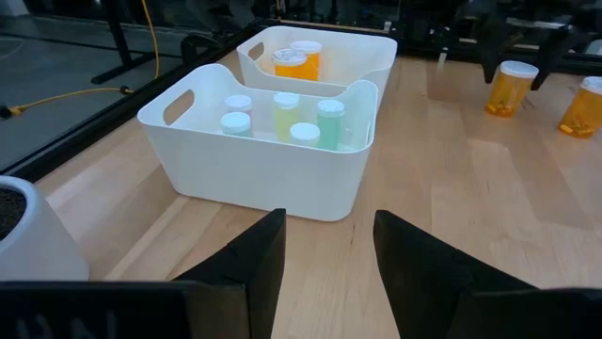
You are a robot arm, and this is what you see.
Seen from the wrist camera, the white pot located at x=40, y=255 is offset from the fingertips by 160 mm left.
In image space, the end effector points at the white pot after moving down.
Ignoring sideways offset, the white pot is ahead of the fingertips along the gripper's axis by 48 mm.
